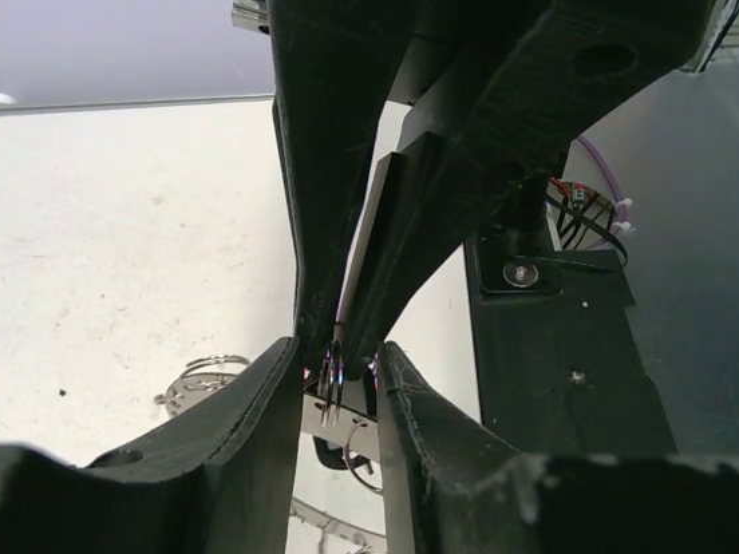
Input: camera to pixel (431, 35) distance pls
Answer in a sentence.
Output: Pixel (431, 35) sits 10.9 cm from the camera.
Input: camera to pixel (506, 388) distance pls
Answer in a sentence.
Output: Pixel (506, 388) sits 44.6 cm from the camera.
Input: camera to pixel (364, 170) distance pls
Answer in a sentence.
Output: Pixel (364, 170) sits 11.1 cm from the camera.
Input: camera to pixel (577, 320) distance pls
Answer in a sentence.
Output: Pixel (577, 320) sits 48.1 cm from the camera.
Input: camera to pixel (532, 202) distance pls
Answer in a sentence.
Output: Pixel (532, 202) sits 53.4 cm from the camera.
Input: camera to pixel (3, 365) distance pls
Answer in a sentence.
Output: Pixel (3, 365) sits 49.5 cm from the camera.
